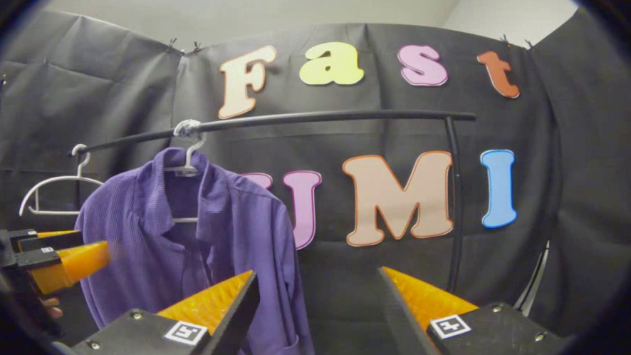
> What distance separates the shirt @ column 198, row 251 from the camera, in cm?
34.8
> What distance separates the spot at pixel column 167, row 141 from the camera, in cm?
66.2
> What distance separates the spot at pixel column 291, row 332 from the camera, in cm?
38.0
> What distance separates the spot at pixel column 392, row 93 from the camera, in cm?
71.3
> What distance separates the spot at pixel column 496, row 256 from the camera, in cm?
55.6
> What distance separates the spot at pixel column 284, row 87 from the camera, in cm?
79.1
